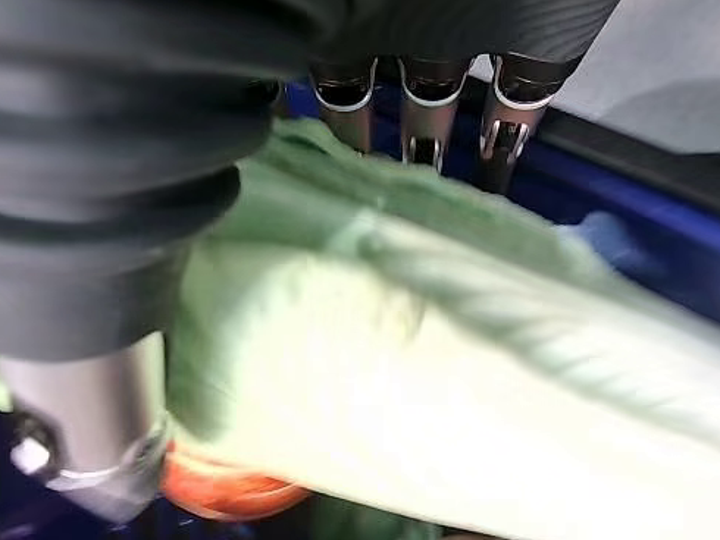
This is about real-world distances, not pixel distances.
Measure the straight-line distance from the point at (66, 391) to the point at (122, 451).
About 0.7in

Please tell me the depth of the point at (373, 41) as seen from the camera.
About 3.0in

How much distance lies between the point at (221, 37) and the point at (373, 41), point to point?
About 1.4in

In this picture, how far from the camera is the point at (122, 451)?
About 3.2in

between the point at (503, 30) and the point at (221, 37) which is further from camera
The point at (503, 30)

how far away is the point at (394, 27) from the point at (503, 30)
About 0.7in

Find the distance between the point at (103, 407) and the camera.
About 2.9in

